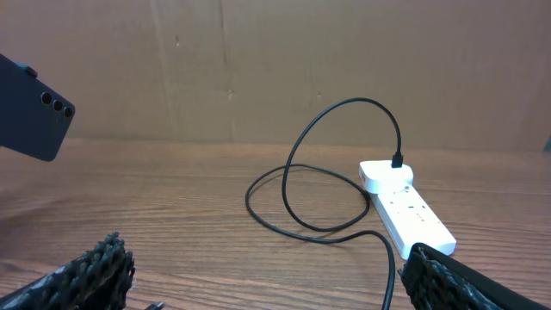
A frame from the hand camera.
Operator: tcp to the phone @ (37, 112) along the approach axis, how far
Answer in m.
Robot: 0.211m
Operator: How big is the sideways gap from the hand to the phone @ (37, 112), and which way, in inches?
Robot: 9.9in left
